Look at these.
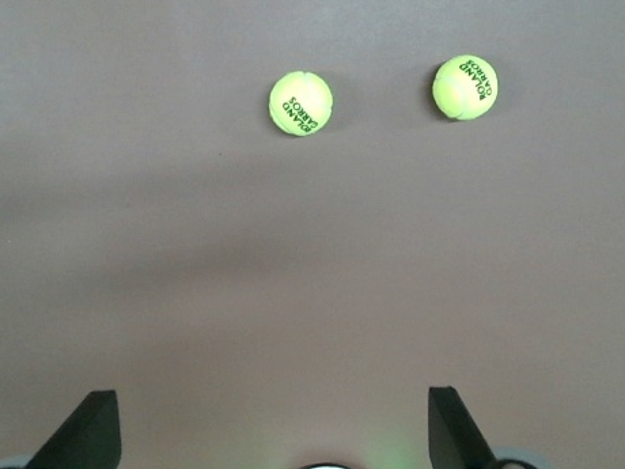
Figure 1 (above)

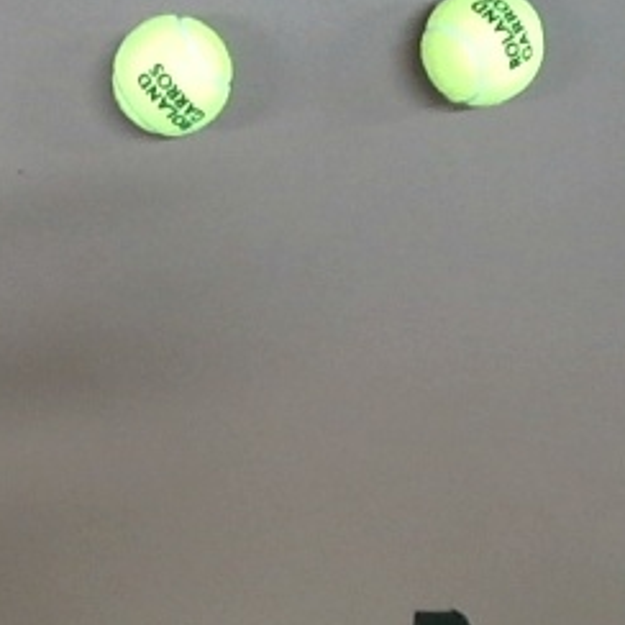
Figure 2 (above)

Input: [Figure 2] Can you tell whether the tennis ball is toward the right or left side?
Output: Left
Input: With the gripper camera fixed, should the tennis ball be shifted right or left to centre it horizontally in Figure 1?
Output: Left
